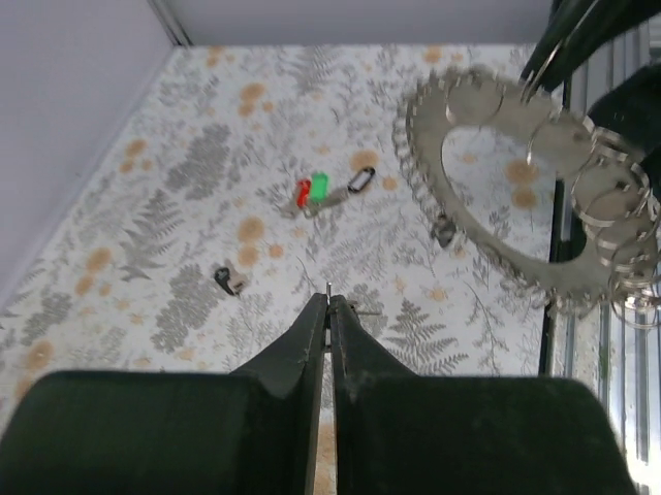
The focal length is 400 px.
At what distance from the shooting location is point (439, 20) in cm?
64.6

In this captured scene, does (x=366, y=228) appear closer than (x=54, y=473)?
No

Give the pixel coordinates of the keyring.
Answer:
(516, 186)

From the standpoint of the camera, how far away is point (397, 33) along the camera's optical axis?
2.230 ft

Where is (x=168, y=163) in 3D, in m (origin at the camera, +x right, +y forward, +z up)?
(-0.266, 0.646, 0.145)

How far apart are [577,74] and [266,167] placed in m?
0.451

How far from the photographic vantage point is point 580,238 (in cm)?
43.1

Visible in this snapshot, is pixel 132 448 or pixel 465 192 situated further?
pixel 465 192

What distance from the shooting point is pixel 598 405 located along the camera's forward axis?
34 mm

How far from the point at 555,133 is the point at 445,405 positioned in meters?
0.134

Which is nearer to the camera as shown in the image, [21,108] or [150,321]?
[150,321]

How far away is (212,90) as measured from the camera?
2.336 feet

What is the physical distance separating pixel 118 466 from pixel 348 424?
26 millimetres

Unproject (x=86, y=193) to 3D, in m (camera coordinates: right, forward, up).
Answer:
(-0.410, 0.660, 0.099)

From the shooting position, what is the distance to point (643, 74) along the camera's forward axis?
33.7 cm

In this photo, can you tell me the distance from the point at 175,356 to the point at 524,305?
403 millimetres

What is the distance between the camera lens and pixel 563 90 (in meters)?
0.538

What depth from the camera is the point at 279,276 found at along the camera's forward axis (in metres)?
0.502
